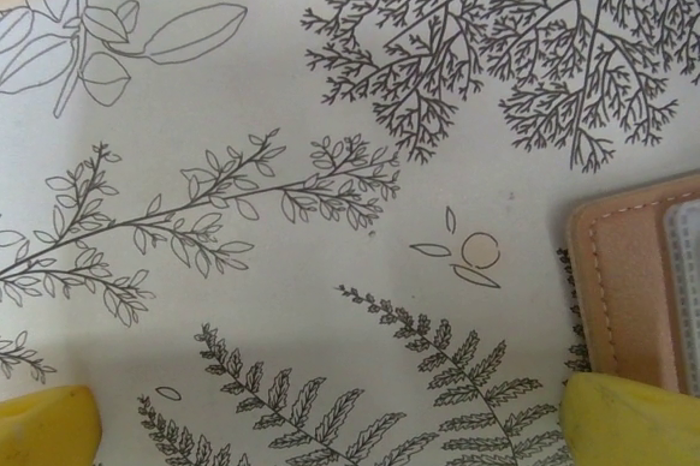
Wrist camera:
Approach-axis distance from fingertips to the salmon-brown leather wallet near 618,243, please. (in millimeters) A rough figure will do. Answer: Looks like 8mm.
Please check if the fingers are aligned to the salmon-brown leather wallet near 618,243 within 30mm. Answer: No
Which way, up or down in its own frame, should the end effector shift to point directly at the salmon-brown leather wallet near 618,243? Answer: You'd move up.
